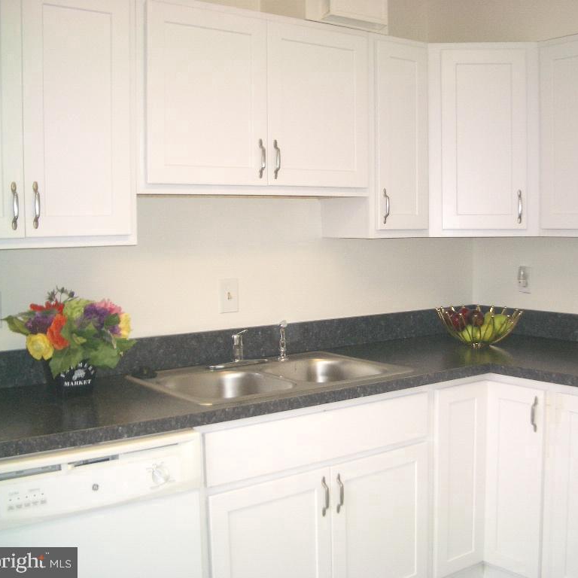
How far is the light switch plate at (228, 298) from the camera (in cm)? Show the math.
Edges: (228, 278), (229, 313)
Physical size: about 12.8 cm
Size in pixels = sqrt((229 - 228)^2 + (313 - 278)^2) = 35 px
Focal length: about 780 px
Depth = focal length * physical size / size in pixels = 780 * 12.8 / 35 = 285.3 cm
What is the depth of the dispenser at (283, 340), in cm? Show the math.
Edges: (282, 321), (282, 360)
Physical size: about 15.1 cm
Size in pixels = 360 - 321 = 39 px
Depth = focal length * physical size / size in pixels = 780 * 15.1 / 39 = 302.0 cm
